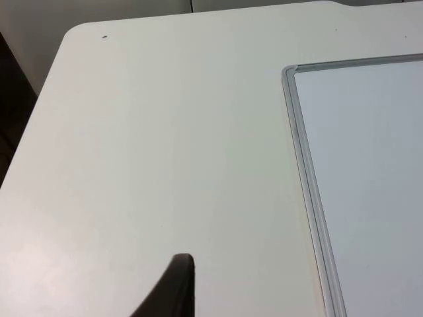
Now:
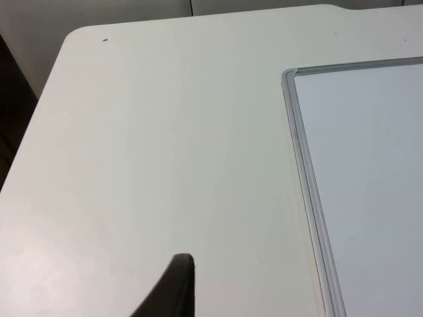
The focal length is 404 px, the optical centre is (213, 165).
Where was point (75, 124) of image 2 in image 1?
[74, 121]
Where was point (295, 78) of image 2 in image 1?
[295, 75]
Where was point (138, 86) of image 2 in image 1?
[138, 83]
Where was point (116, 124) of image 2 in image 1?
[116, 121]
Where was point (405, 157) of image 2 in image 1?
[406, 154]
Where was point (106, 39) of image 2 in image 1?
[105, 36]
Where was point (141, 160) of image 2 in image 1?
[140, 157]
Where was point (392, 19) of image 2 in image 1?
[393, 16]
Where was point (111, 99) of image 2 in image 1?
[110, 96]
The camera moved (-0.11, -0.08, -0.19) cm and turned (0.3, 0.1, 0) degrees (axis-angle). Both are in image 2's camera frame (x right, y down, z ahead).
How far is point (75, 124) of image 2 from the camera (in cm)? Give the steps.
Same point in image 1: (74, 121)
Lens distortion: small
With the camera's turn undone = (74, 121) rotated by (-0.3, -0.1, 0) degrees = (73, 123)
Parallax in x = 73 − 75 = -2 px, too small to triangulate
Estimated depth ≈ 58.3 cm
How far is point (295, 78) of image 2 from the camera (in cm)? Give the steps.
Same point in image 1: (295, 75)
Lens distortion: small
With the camera's turn undone = (295, 75) rotated by (-0.3, -0.1, 0) degrees = (294, 77)
Parallax in x = 294 − 295 = -1 px, too small to triangulate
Estimated depth ≈ 59.5 cm
